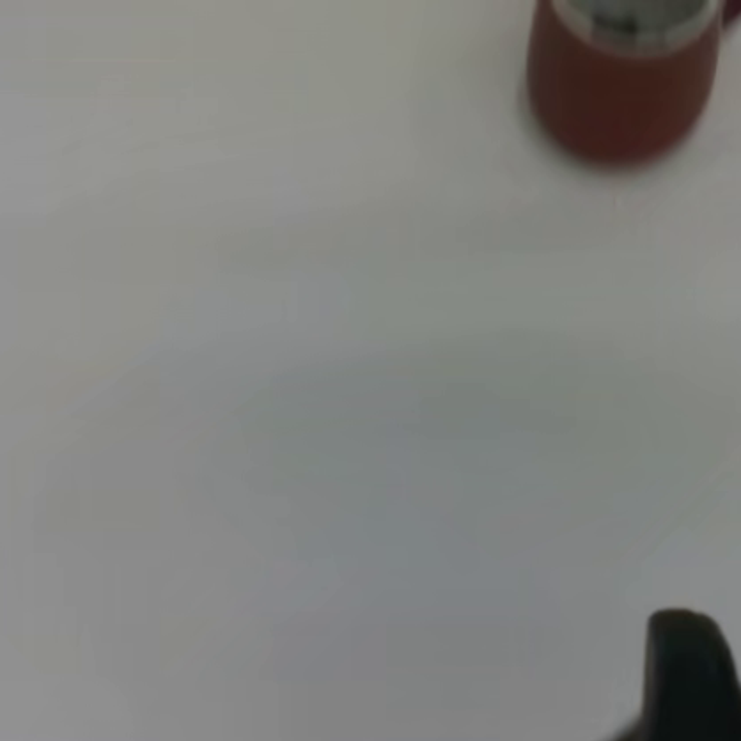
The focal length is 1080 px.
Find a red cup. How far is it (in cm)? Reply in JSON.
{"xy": [619, 87], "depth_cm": 49.0}
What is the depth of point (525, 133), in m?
0.551
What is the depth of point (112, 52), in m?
0.559
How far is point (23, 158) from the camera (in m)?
0.536
